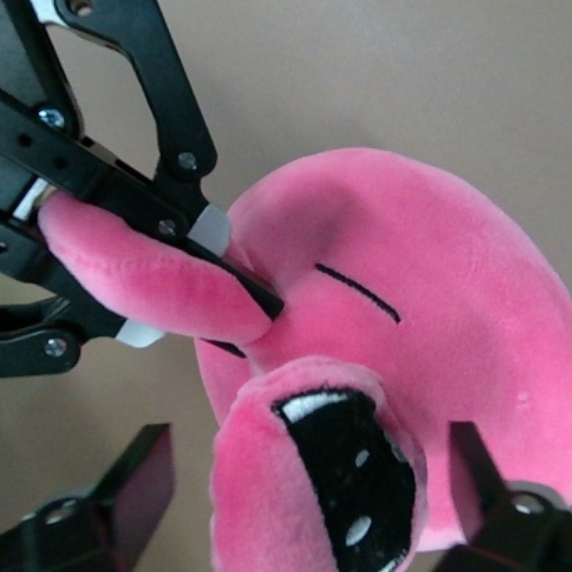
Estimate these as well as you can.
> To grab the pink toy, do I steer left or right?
right
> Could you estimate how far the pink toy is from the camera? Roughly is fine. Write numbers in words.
sixteen centimetres
